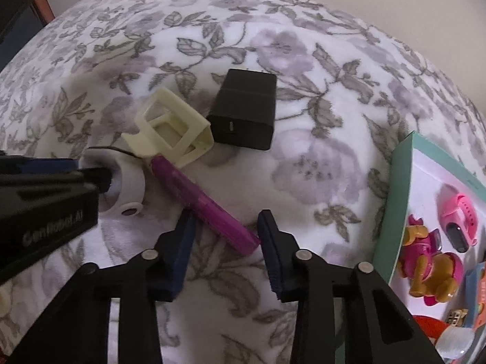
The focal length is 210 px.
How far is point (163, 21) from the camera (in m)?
0.24
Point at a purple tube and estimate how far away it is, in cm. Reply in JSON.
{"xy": [186, 192], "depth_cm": 12.1}
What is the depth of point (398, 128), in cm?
14.5
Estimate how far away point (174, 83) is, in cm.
17.0
